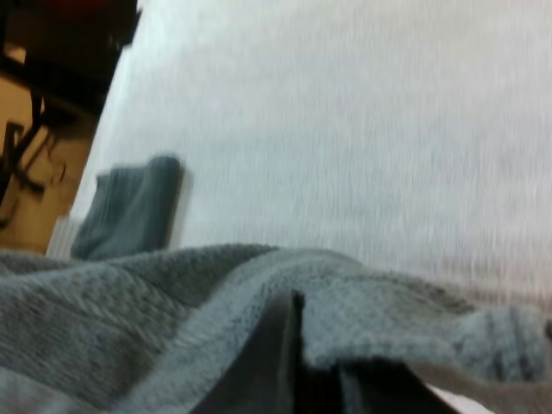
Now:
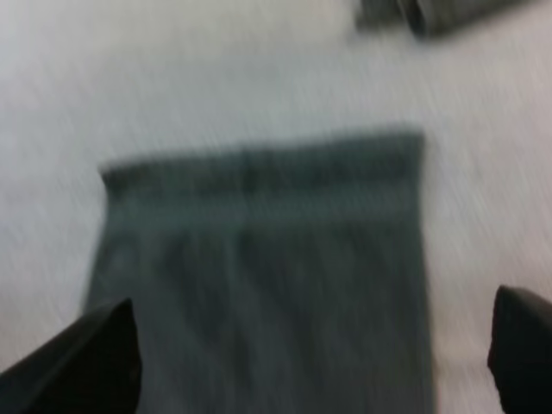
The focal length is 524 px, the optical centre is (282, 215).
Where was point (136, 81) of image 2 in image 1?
[327, 45]
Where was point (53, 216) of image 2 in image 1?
[252, 169]
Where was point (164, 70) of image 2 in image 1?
[354, 32]
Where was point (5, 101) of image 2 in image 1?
[212, 71]
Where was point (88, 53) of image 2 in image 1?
[284, 22]
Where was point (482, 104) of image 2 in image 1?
out of view
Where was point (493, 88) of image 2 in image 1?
out of view
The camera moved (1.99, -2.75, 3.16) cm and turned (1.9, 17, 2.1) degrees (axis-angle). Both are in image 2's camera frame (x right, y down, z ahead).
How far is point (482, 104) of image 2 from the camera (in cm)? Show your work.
In image 1: out of view, so can't triangulate
Depth ≈ 37.8 cm
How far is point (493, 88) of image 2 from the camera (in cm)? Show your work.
In image 1: out of view, so can't triangulate
Depth ≈ 38.0 cm
